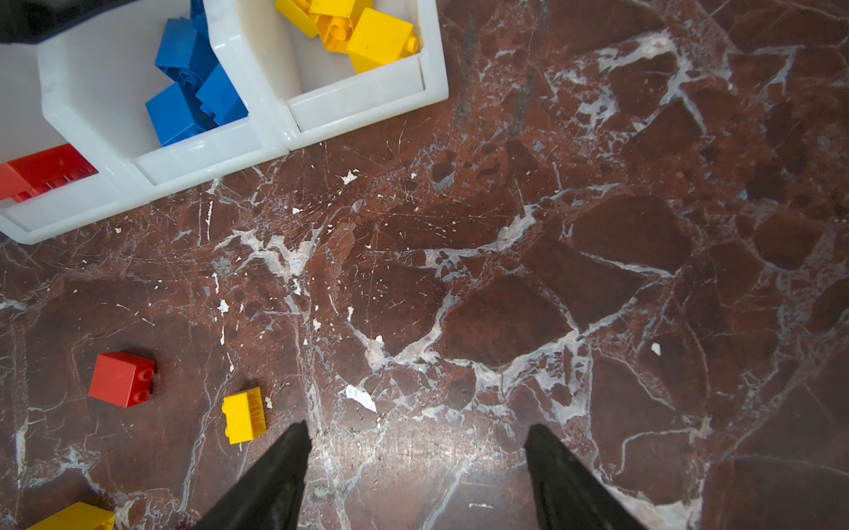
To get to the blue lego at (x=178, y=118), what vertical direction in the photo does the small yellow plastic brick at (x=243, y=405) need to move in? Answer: Up.
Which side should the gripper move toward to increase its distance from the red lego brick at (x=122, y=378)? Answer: Right.
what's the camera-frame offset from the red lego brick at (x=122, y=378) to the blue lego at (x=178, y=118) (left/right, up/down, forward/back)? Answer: Right by 5.2 cm, up by 18.7 cm and back by 0.9 cm.
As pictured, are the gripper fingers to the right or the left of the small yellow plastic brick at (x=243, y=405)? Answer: Right.
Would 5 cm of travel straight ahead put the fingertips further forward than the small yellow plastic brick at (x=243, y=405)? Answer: No.
